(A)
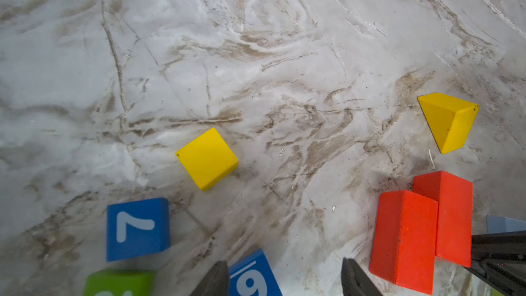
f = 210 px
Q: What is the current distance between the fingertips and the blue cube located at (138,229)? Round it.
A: 9 cm in a straight line.
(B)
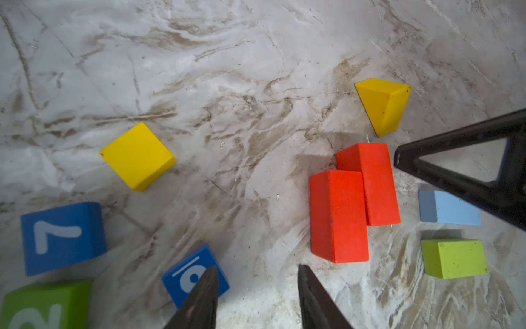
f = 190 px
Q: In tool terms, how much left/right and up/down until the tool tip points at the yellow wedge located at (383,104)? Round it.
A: About 12 cm right and 6 cm up.
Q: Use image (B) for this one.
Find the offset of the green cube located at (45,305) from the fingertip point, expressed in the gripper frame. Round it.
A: Should be 11 cm left, 1 cm down and 0 cm back.
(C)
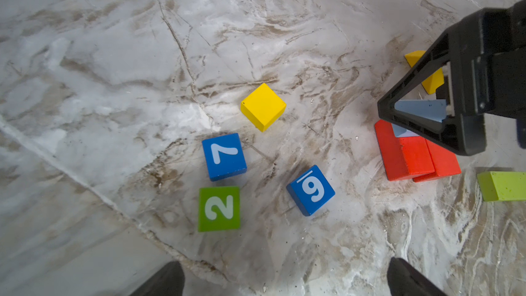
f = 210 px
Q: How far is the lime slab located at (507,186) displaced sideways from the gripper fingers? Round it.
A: Just about 24 cm right.
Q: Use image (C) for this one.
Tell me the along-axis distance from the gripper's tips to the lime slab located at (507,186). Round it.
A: Around 13 cm to go.
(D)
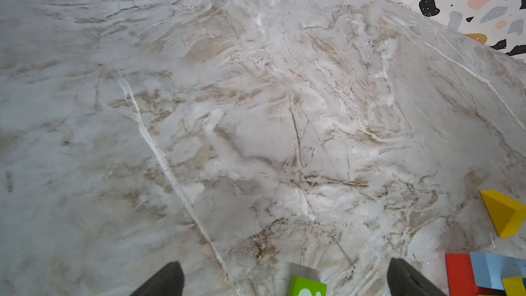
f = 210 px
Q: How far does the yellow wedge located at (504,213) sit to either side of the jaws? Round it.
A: It comes to 28 cm right.
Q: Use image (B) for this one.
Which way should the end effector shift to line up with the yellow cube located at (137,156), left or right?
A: left
